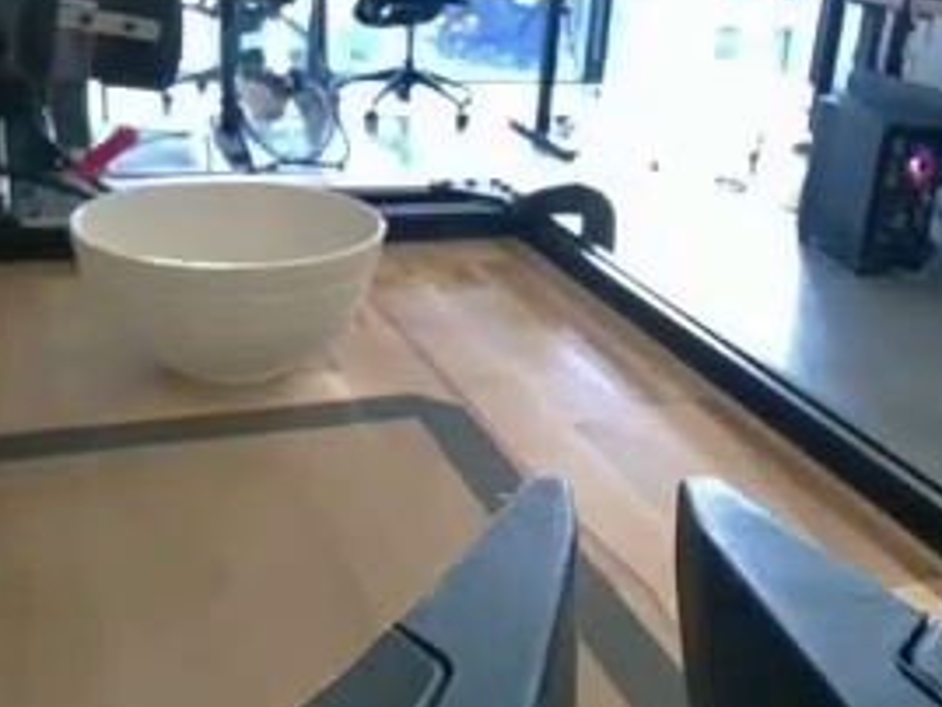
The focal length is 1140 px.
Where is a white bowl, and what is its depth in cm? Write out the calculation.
Location: (253, 295)
Edge pixels: (85, 281), (369, 281)
Size in pixels = 369 − 85 = 284 px
Physical size ≈ 13.0 cm
Depth = focal length × physical size / size in pixels = 1140 × 13.0 / 284 = 52.2 cm
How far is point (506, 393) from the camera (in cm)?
57.6
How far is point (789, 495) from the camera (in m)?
0.50
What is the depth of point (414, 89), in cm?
436.7
